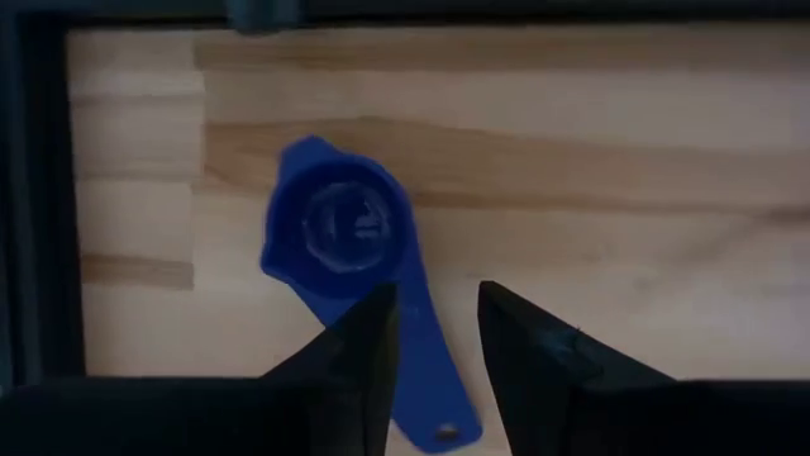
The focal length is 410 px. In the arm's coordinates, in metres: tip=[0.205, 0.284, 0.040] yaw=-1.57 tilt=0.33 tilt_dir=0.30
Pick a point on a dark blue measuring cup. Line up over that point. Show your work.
Dark blue measuring cup: at (338, 228)
Going straight down, the gripper lands at: (447, 275)
Gap right in the picture ~ -0.042 m
Gap up in the picture ~ 0.019 m
Picture right, in the arm's axes = (cos(yaw), sin(yaw)) = (cos(-1.57), sin(-1.57)) = (0.001, -1.000)
Picture up, in the arm's axes = (-sin(yaw), cos(yaw)) = (1.000, 0.001)
Move = gap right * picture right + gap up * picture up = -0.042 * (0.001, -1.000) + 0.019 * (1.000, 0.001) = (0.019, 0.042) m
Goal = tip + move = (0.205, 0.284) + (0.019, 0.042) = (0.224, 0.326) m
Distance to move = sqrt(0.019**2 + 0.042**2) = 0.046 m
Lined up already (within 0.02 m)? 0.046 >= 0.02, so no
